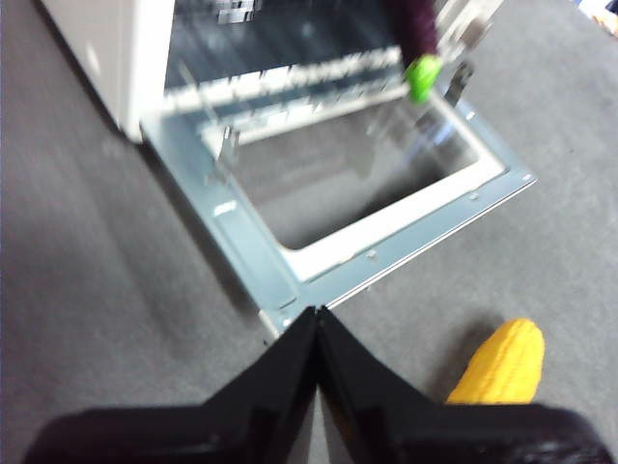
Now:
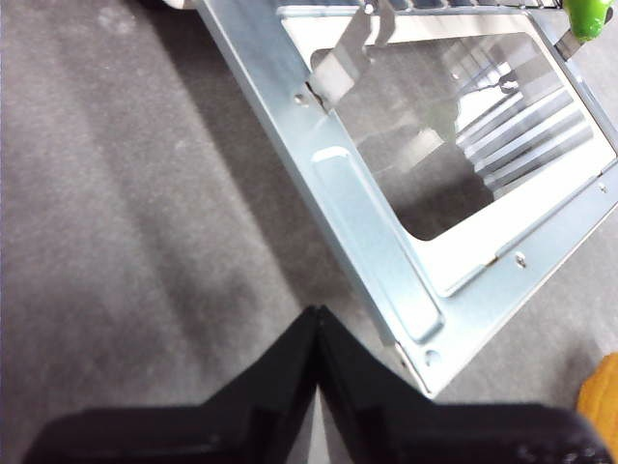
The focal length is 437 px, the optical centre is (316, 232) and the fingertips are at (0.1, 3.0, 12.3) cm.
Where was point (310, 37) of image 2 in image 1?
[219, 141]
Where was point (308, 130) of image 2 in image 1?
[212, 198]
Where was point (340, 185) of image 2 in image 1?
[231, 225]
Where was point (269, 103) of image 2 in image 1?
[187, 187]
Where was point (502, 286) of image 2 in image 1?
[353, 274]
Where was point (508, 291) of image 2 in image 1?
[357, 276]
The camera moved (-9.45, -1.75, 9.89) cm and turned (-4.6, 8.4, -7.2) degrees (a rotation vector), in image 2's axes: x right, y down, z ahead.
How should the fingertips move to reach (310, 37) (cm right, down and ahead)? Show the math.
Same point in image 1: (219, 141)
Lens distortion: small
Without the rotation = (219, 141) rotated by (4.6, -8.4, 7.2) degrees = (162, 82)
Shift in x = 162 - 310 = -148 px
Pixels from centre = 162 - 316 = -154 px
Depth = (focal length * move right - pixels from centre * move ahead) / shift = (437 * (-9.45) - (-154) * 9.89) / (-148) = (-4129.65 - (-1523.06)) / (-148) = -2606.59 / (-148) = 17.6 cm
Right of the camera = (x - centre x) * depth / focal length = (310 - 316) * 17.6 / 437 = -0.2 cm
Down from the camera = (y - centre y) * depth / focal length = (37 - 232) * 17.6 / 437 = -7.9 cm
From the fingertips = (right, down, depth) - fingertips = (-0.2, -7.9, 17.6) - (0.1, 3.0, 12.3) = (-0.3, -10.9, 5.3) cm
If I closed now, would that point be between the fingertips? no
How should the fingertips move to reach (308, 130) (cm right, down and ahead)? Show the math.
Same point in image 1: (212, 198)
Lens distortion: small
Without the rotation = (212, 198) rotated by (4.6, -8.4, 7.2) degrees = (148, 142)
Shift in x = 148 - 308 = -160 px
Pixels from centre = 148 - 316 = -168 px
Depth = (focal length * move right - pixels from centre * move ahead) / shift = (437 * (-9.45) - (-168) * 9.89) / (-160) = (-4129.65 - (-1661.52)) / (-160) = -2468.13 / (-160) = 15.4 cm
Right of the camera = (x - centre x) * depth / focal length = (308 - 316) * 15.4 / 437 = -0.3 cm
Down from the camera = (y - centre y) * depth / focal length = (130 - 232) * 15.4 / 437 = -3.6 cm
From the fingertips = (right, down, depth) - fingertips = (-0.3, -3.6, 15.4) - (0.1, 3.0, 12.3) = (-0.4, -6.6, 3.1) cm
If I closed now, would that point be between the fingertips? no
